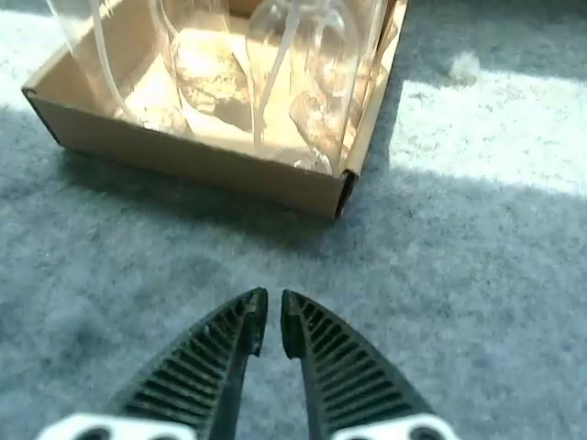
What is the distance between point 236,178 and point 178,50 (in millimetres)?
122

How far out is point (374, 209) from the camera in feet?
0.683

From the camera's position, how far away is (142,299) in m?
0.176

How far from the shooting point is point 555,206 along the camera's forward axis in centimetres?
21.6

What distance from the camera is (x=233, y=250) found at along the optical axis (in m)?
0.190

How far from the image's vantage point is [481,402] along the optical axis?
0.163 meters

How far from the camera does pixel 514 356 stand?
174mm

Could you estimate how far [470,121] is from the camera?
24.8 cm

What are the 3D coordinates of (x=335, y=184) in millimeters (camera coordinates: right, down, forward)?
(13, -15, 174)

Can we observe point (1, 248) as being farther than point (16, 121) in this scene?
No

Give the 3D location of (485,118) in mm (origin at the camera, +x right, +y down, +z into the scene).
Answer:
(110, -61, 250)

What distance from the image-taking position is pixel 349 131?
0.769 feet

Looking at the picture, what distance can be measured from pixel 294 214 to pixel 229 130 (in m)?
0.066

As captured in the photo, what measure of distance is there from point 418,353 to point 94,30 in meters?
0.220

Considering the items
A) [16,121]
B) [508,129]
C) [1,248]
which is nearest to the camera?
[1,248]

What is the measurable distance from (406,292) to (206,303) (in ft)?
0.289

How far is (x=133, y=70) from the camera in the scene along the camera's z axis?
249mm

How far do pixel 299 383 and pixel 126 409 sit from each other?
0.098 m

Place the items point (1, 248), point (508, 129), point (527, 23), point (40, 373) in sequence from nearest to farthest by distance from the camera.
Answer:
point (40, 373)
point (1, 248)
point (508, 129)
point (527, 23)

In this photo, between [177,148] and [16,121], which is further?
[16,121]

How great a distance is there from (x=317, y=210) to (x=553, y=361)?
0.120m

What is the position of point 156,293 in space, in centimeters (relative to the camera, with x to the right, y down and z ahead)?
(-6.3, 3.1, 17.7)

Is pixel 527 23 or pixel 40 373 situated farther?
pixel 527 23
